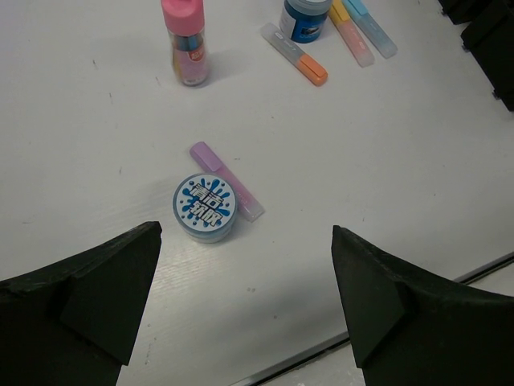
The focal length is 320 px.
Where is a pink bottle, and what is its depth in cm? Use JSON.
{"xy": [185, 19], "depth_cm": 31.5}
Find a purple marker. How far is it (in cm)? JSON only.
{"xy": [201, 152], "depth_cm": 38.2}
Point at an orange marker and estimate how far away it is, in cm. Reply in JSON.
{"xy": [309, 67], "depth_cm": 43.3}
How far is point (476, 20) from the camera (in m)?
0.46
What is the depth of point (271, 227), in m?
0.38
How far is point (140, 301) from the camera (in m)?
0.13
